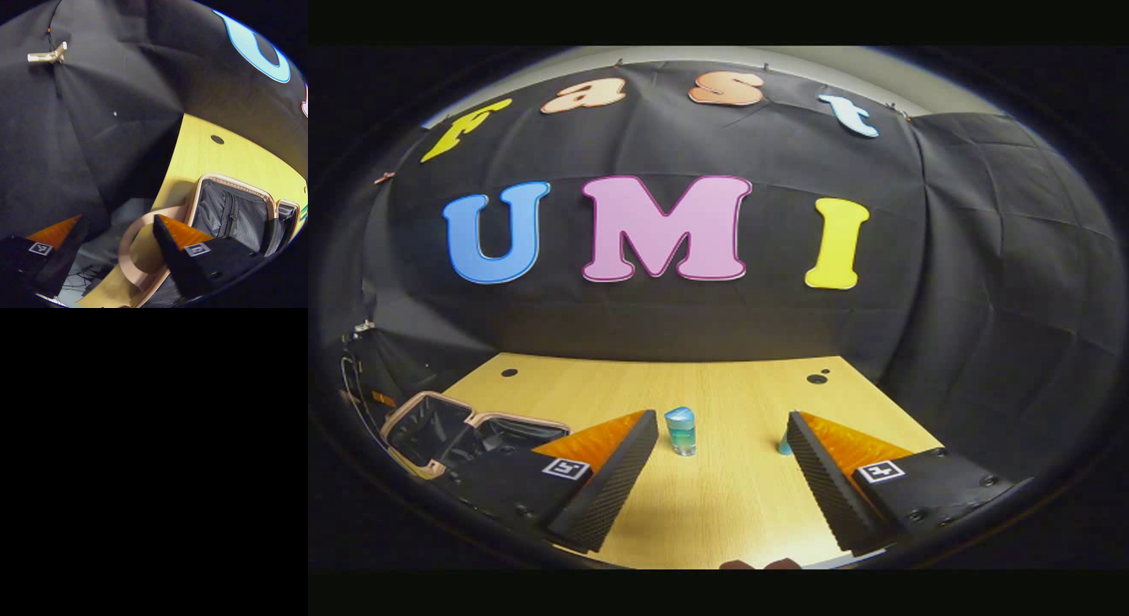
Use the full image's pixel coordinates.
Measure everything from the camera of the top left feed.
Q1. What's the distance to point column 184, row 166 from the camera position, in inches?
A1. roughly 13.6 in

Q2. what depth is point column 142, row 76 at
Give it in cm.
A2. roughly 34.6 cm

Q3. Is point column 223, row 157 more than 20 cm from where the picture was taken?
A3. yes

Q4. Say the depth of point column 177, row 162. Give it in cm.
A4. roughly 35.2 cm

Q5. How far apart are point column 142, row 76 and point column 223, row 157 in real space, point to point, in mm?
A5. roughly 366 mm

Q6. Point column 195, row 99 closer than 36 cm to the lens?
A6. no

